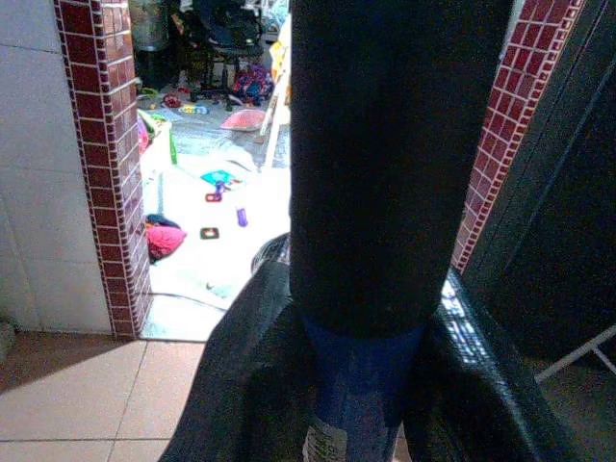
Q: what is distance between the surface at (x=67, y=398) and the surface at (x=486, y=162)
A: approx. 115.3 cm
Q: Estimate how far the surface at (x=141, y=246) lies from the surface at (x=8, y=204) in the physical scene.
A: approx. 30.3 cm
Q: I'd like the distance from the camera to the surface at (x=8, y=204).
A: approx. 85.8 cm
Q: Range to the surface at (x=486, y=162)?
A: approx. 96.8 cm
